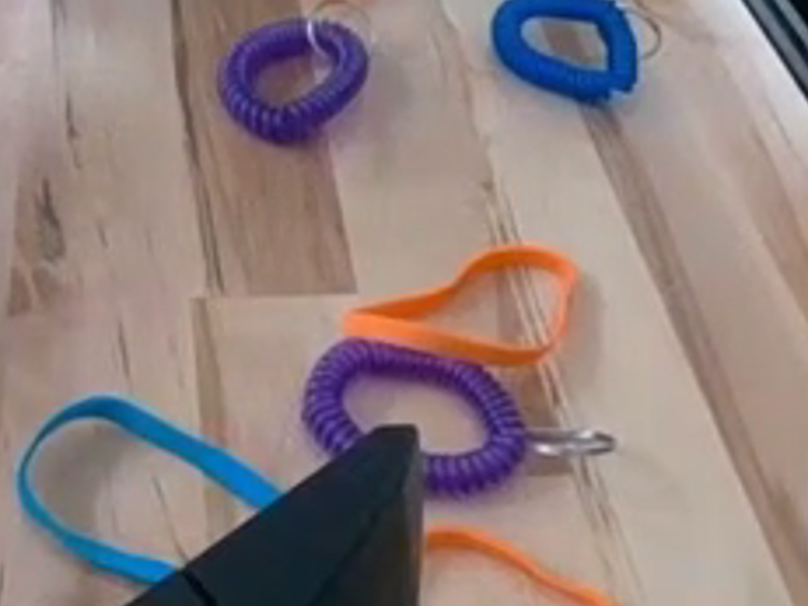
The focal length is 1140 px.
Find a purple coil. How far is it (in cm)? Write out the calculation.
Pixel: (295, 36)
Opposite edges: (222, 80), (365, 80)
Apparent size = 365 - 222 = 143 px
Physical size ≈ 4.4 cm
Distance from the camera = focal length × physical size / apparent size = 1140 × 4.4 / 143 = 35.1 cm
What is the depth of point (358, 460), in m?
0.099
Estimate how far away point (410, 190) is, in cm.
34.3
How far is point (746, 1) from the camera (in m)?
0.469
